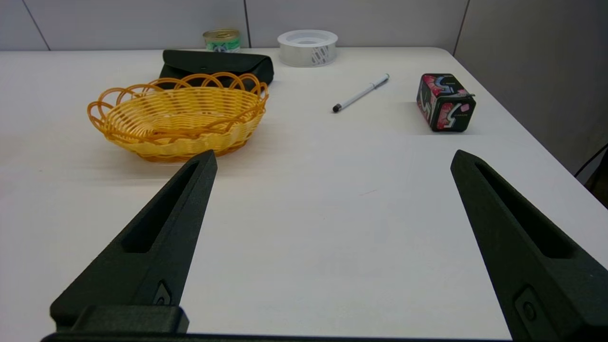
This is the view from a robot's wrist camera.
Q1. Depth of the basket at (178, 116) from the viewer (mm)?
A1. 379 mm.

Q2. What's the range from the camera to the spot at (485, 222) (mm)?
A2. 101 mm.

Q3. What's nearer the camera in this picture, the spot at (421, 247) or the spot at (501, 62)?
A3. The spot at (421, 247).

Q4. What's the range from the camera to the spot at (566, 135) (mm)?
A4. 737 mm.

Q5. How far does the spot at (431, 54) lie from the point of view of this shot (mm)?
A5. 588 mm.

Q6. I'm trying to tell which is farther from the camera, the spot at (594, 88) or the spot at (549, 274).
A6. The spot at (594, 88).

